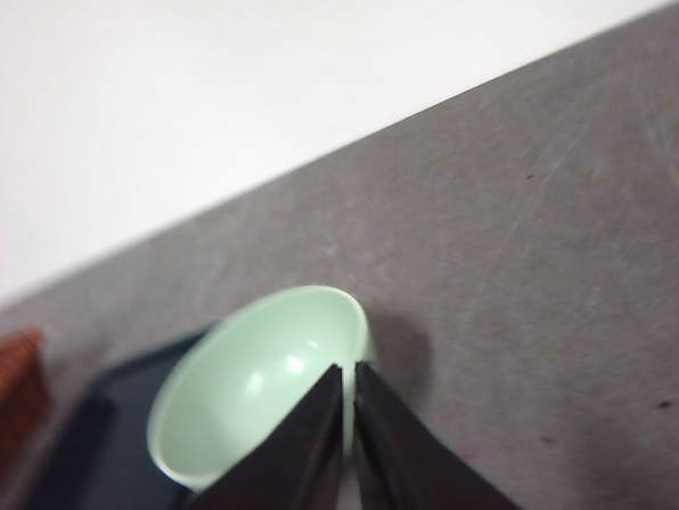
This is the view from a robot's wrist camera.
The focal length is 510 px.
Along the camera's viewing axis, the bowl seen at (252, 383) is 35.6 cm out.
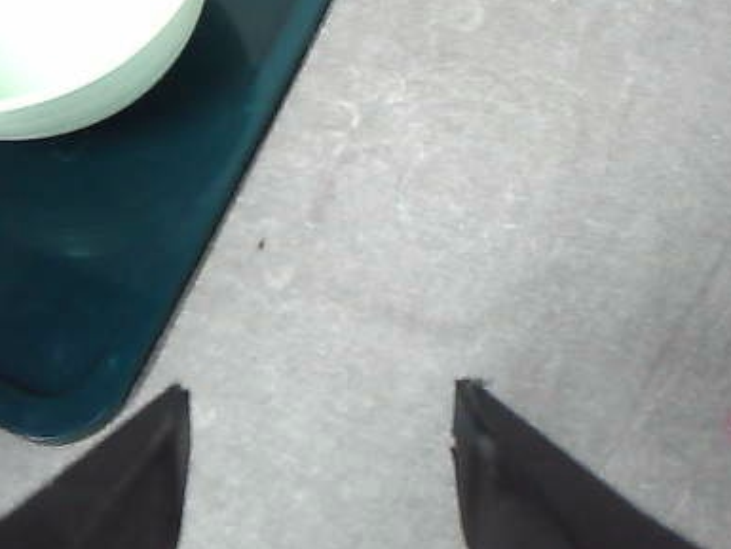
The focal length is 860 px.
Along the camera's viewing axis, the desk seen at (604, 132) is 30.3 cm out.
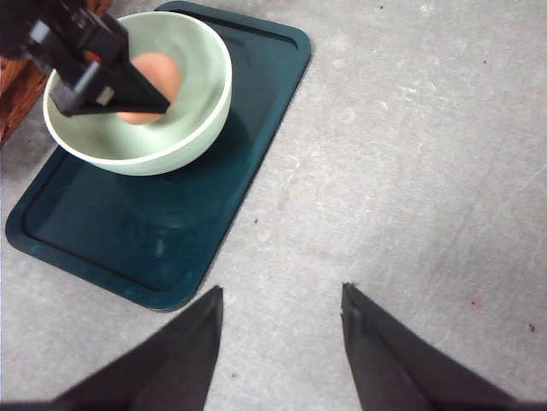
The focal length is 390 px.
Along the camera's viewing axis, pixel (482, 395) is 6.8 cm out.
